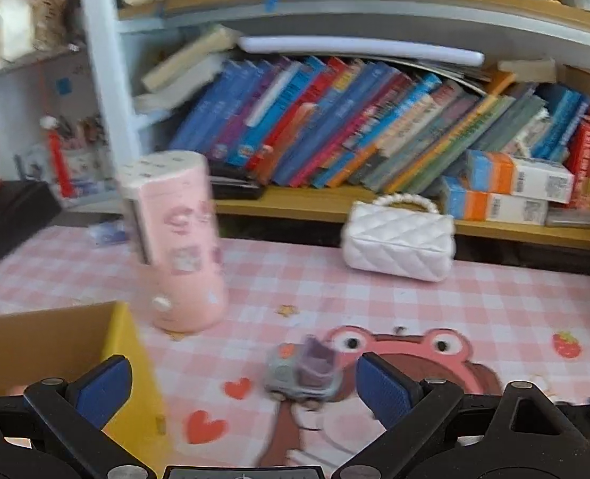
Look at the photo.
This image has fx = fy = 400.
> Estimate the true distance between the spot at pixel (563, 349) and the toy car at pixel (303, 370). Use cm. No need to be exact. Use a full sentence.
distance from the spot at pixel (563, 349) to the toy car at pixel (303, 370) is roughly 28 centimeters
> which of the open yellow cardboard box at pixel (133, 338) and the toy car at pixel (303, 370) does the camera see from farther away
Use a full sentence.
Out of the open yellow cardboard box at pixel (133, 338) and the toy car at pixel (303, 370), the one further from the camera is the toy car.
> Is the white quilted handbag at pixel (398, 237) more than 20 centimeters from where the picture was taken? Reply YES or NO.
YES
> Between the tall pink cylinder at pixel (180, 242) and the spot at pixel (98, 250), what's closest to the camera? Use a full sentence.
Of the tall pink cylinder at pixel (180, 242) and the spot at pixel (98, 250), the camera is closer to the tall pink cylinder at pixel (180, 242).
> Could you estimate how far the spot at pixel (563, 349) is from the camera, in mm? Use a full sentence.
The distance between the lens and the spot at pixel (563, 349) is 328 millimeters.
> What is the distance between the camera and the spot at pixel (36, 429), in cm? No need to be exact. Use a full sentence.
Measured from the camera, the spot at pixel (36, 429) is 7 centimeters away.
